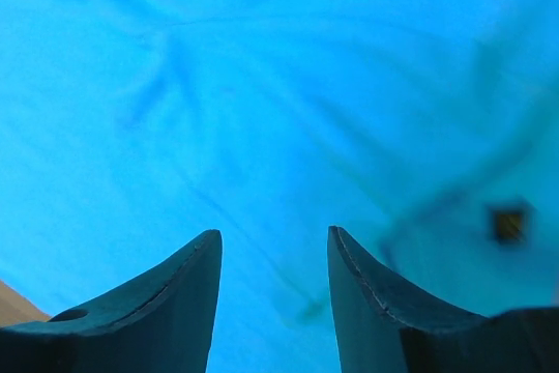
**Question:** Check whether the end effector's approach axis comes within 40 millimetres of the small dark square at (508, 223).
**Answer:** No.

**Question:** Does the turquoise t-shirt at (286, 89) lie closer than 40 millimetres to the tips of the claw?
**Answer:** No.

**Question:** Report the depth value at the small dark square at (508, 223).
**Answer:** Its depth is about 177 millimetres.

